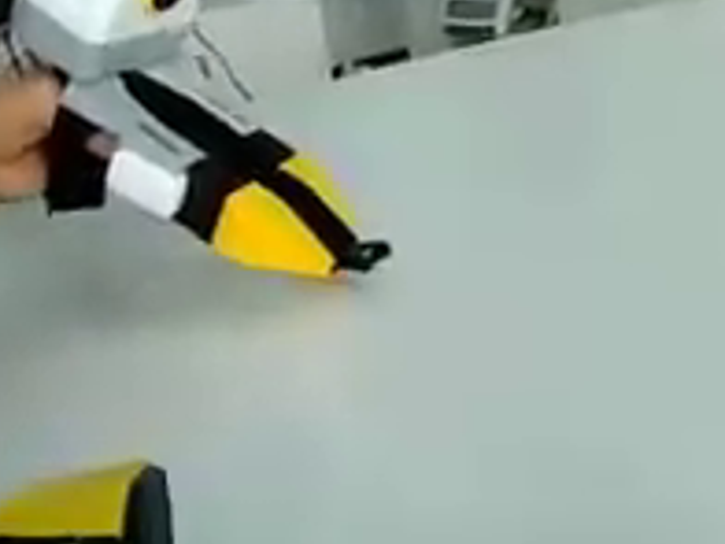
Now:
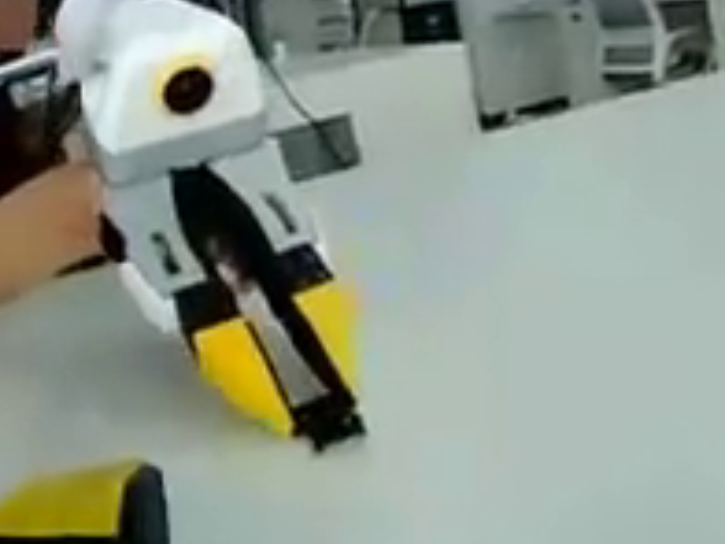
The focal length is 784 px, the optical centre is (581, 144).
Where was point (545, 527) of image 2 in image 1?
[604, 351]
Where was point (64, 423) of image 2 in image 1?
[71, 331]
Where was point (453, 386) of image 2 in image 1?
[464, 263]
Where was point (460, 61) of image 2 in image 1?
[313, 8]
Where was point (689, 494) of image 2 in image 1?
[711, 319]
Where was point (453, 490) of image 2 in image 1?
[508, 335]
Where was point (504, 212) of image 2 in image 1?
[440, 132]
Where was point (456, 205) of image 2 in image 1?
[388, 128]
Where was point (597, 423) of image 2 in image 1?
[610, 279]
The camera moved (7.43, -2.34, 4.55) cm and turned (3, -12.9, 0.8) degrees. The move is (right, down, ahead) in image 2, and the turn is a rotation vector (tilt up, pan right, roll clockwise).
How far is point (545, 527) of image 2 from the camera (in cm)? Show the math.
Match in image 1: (604, 351)
Lens distortion: too large to triangulate
Depth by eye ≈ 19.6 cm
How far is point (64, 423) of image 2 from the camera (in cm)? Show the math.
Match in image 1: (71, 331)
Lens distortion: too large to triangulate
Depth by eye ≈ 27.4 cm
